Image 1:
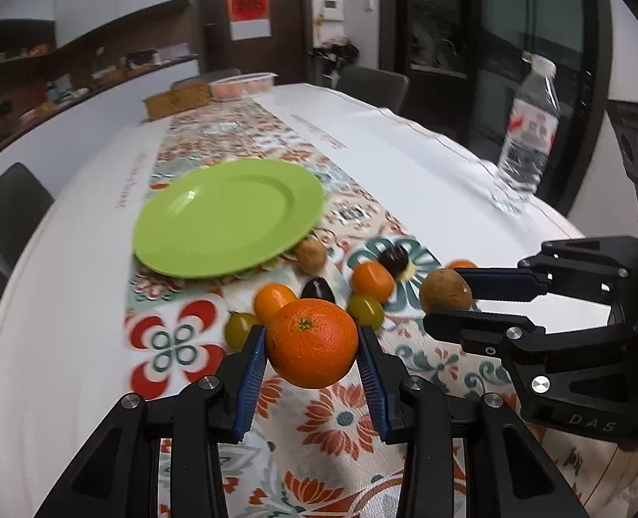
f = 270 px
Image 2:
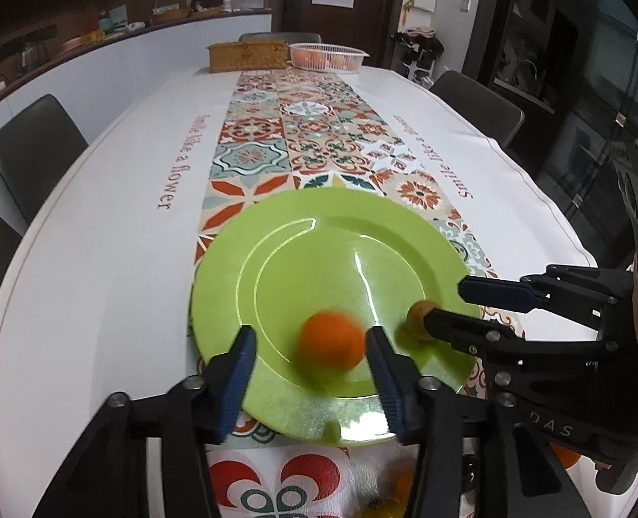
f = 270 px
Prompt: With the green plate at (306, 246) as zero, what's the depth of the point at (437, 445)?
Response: Around -177 mm, I think.

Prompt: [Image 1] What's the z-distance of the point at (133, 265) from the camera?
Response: It's 241 mm away.

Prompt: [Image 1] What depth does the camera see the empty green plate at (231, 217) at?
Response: The empty green plate at (231, 217) sits about 283 mm away.

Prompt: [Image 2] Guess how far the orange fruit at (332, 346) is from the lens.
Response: It's roughly 130 mm from the lens.

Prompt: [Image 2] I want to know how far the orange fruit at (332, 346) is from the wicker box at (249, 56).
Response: About 888 mm.

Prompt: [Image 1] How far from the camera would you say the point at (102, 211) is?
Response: That's 331 mm.

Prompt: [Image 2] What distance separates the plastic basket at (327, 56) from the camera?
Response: 661 mm from the camera.

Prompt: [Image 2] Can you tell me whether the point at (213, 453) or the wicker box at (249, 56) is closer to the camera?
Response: The point at (213, 453), it seems.

